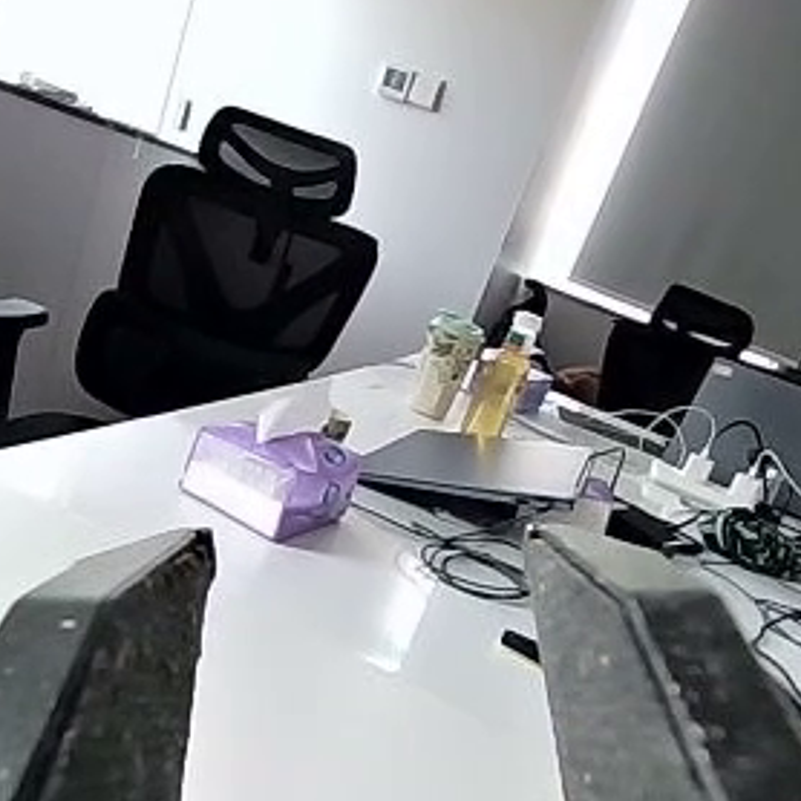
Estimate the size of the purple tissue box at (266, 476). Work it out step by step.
Physical size ≈ 13.4 cm
Edges: (195, 449), (346, 506)
Apparent size = √((346 − 195)² + (506 − 449)²) = 161 px
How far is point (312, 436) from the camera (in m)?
0.726
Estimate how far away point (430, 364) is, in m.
1.266
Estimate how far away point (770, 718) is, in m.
0.062
